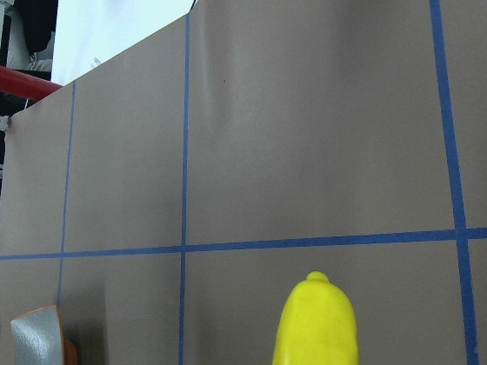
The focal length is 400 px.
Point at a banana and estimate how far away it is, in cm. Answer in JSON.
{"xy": [315, 361], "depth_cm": 16.3}
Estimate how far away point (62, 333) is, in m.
0.710
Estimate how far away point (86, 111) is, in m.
0.870
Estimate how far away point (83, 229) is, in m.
0.816
